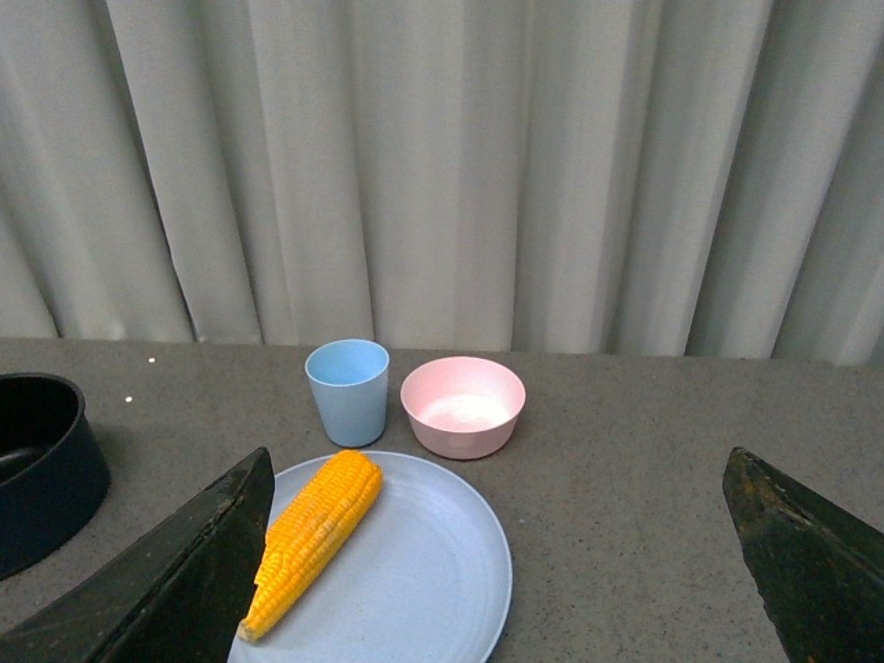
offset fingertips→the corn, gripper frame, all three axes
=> Expressed in the hand's own frame, the displacement to the corn is 9.5 cm left, 23.6 cm down and 19.7 cm forward.
